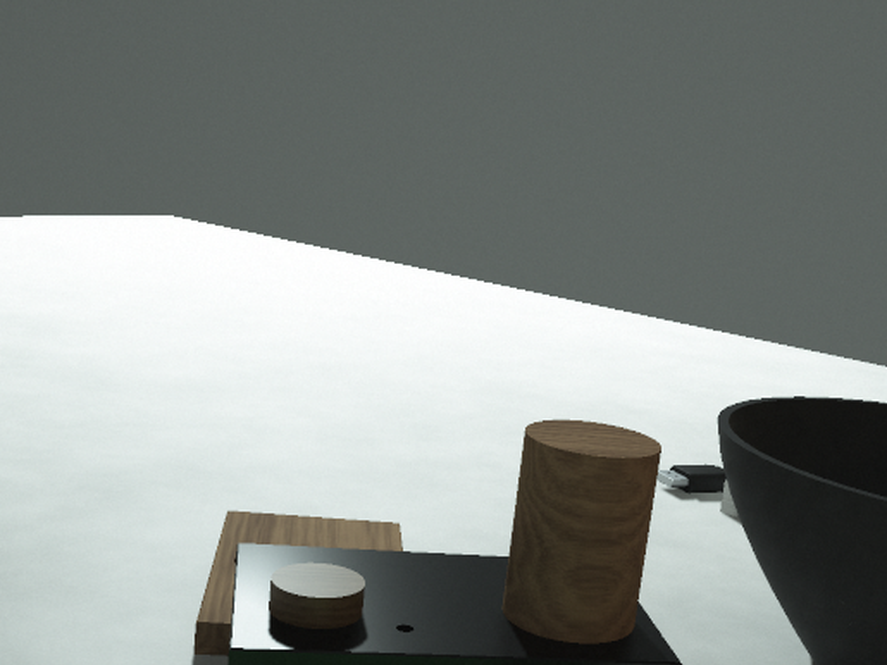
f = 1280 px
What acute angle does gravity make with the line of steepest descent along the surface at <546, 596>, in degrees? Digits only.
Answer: 0
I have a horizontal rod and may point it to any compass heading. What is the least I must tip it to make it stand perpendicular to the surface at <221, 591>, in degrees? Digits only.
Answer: 90
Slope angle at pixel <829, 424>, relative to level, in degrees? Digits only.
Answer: 74
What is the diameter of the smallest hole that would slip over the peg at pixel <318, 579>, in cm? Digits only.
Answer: 2.3
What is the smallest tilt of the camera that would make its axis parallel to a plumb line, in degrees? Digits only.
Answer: 80
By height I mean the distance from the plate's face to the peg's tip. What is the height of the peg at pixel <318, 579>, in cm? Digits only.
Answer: 0.8
